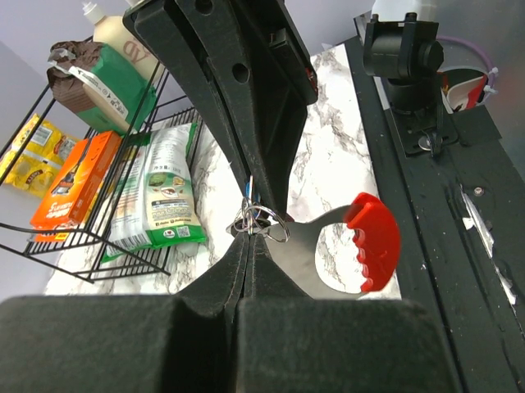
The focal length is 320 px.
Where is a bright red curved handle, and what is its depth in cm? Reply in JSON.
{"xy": [376, 237], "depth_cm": 17.5}
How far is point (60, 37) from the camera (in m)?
0.712
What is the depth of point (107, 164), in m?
0.537
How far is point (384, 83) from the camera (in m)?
0.547
